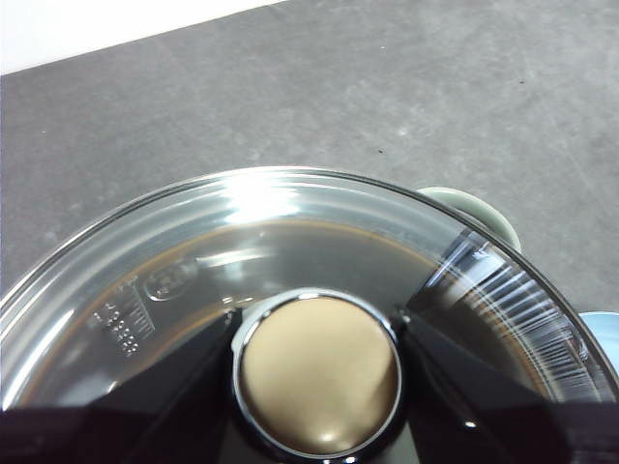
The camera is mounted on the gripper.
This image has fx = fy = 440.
Question: is the knob at <319, 375> nearer to camera compared to the spot at <138, 293>
(A) No
(B) Yes
Answer: (B)

Question: Depth of the spot at <91, 359> from the viewer?
(A) 18 cm
(B) 10 cm
Answer: (A)

Question: nearer the camera? the spot at <262, 287> or the spot at <525, 52>
(A) the spot at <525, 52>
(B) the spot at <262, 287>
Answer: (B)

Question: Estimate the distance that separates the spot at <525, 52> and the knob at <319, 375>.
(A) 60 cm
(B) 168 cm
(C) 100 cm
(D) 36 cm
Answer: (A)

